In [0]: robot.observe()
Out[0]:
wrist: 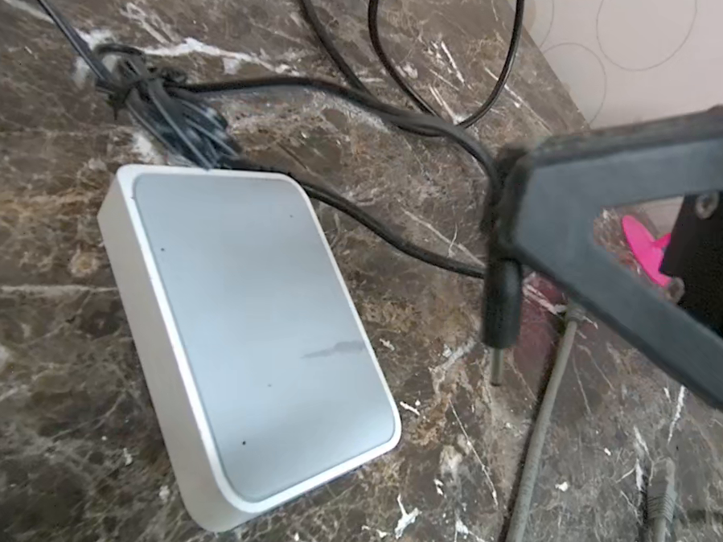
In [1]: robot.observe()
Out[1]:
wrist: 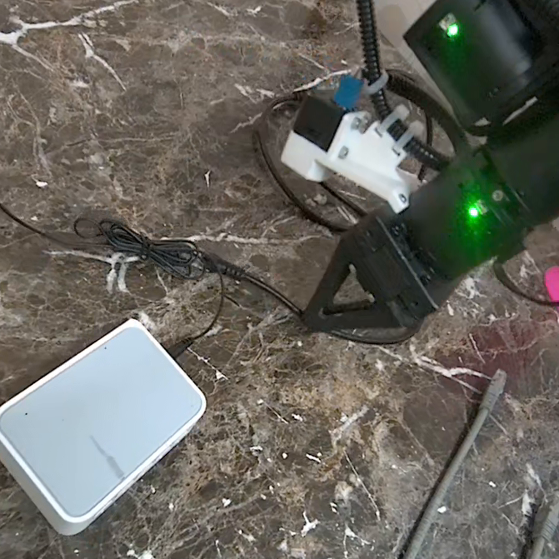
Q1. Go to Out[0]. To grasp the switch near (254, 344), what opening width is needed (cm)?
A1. 7.2

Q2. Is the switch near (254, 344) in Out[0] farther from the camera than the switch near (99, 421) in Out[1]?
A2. No

